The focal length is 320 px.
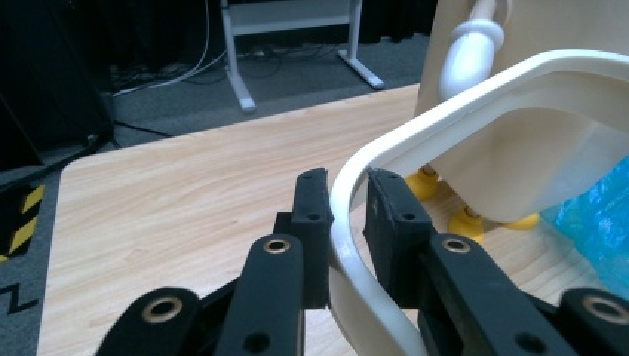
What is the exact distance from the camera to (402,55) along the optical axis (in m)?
2.138

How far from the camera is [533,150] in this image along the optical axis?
22.1cm

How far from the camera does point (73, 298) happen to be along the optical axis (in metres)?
0.285

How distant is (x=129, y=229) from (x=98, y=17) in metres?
1.745

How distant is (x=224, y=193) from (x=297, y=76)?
5.322ft

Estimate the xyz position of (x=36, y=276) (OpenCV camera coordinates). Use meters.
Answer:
(-0.825, 0.289, 0.945)

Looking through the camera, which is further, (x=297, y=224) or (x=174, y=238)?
(x=174, y=238)

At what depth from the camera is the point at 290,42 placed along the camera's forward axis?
2.119 m

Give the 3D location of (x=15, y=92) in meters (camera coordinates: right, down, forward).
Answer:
(-1.024, -0.295, 1.094)

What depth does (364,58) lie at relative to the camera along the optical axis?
6.811ft

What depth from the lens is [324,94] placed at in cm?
174.5

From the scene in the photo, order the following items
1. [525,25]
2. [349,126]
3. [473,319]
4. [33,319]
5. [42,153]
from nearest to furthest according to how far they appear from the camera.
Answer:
[473,319] → [525,25] → [349,126] → [33,319] → [42,153]

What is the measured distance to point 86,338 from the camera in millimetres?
263

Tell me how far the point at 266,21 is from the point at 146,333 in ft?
6.195

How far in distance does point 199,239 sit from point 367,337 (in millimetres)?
291

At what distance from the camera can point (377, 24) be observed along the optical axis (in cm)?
220.8

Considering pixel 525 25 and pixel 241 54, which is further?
pixel 241 54

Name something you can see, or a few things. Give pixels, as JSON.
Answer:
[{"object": "ring", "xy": [476, 111]}]
